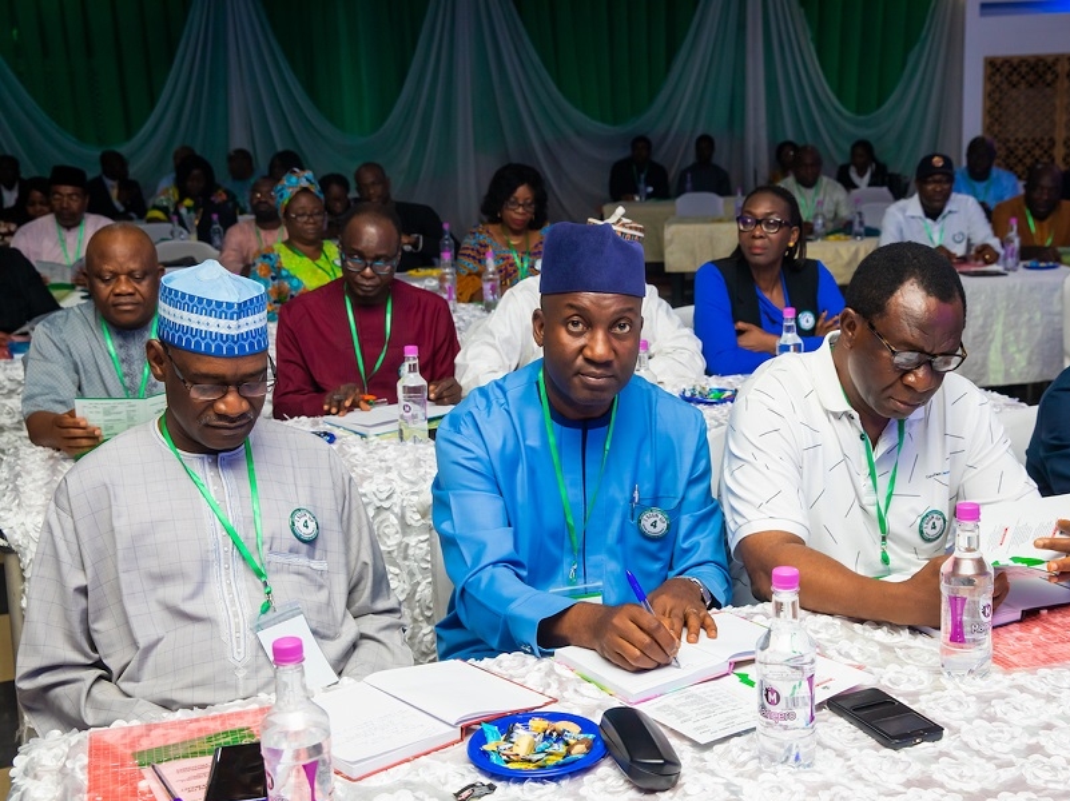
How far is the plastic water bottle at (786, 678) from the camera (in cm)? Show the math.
Endpoints: (786, 565), (785, 764)
Real size: about 27.7 cm
Size in the image = sqrt((786 - 785)^2 + (764 - 565)^2) = 199 px
Focal length: about 1180 px
Depth = focal length * real size / size in the image = 1180 * 27.7 / 199 = 164.3 cm
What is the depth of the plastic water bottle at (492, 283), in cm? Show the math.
Endpoints: (487, 249), (493, 309)
Real size: about 31.5 cm
Size in the image = sqrt((493 - 487)^2 + (309 - 249)^2) = 60 px
Depth = focal length * real size / size in the image = 1180 * 31.5 / 60 = 619.5 cm
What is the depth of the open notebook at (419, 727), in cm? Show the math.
Endpoints: (336, 771), (543, 694)
Real size: about 33.4 cm
Size in the image = sqrt((543 - 336)^2 + (771 - 694)^2) = 221 px
Depth = focal length * real size / size in the image = 1180 * 33.4 / 221 = 178.3 cm
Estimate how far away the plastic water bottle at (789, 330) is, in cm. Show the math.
Endpoints: (790, 306), (790, 352)
Real size: about 18.3 cm
Size in the image = 352 - 306 = 46 px
Depth = focal length * real size / size in the image = 1180 * 18.3 / 46 = 469.4 cm
